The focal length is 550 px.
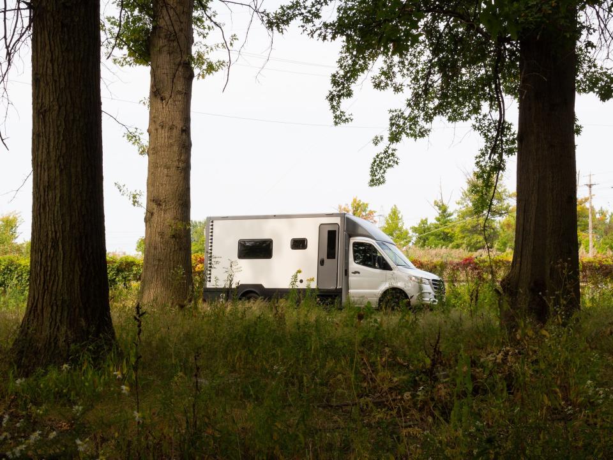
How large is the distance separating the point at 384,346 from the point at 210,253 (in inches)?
368

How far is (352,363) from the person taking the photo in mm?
5254

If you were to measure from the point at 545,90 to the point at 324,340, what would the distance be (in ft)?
13.7

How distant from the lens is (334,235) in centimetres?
1480

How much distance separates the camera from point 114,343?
17.1 ft

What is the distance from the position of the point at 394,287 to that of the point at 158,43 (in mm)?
8336

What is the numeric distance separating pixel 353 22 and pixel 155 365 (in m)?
6.62

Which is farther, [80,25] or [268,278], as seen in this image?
[268,278]

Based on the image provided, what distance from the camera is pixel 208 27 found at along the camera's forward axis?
41.0 ft

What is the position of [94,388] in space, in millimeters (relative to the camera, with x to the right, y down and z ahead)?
(-1755, 1316, 4578)

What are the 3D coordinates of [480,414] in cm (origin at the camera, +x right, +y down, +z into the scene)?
(123, 130, 390)

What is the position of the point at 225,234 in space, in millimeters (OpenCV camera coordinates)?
(-2366, 121, 16047)

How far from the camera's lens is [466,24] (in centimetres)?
802

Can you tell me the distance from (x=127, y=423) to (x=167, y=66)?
7.33m

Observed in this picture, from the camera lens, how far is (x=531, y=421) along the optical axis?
131 inches

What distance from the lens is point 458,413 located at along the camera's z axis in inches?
143

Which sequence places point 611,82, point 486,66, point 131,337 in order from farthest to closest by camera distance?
point 611,82 > point 486,66 > point 131,337

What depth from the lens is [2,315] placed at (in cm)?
746

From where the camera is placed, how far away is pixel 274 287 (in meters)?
15.3

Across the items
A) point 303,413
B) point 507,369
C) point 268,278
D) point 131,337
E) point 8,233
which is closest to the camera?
point 303,413

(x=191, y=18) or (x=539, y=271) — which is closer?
(x=539, y=271)

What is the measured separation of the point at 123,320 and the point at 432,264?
14992mm

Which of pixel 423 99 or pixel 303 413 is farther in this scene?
pixel 423 99
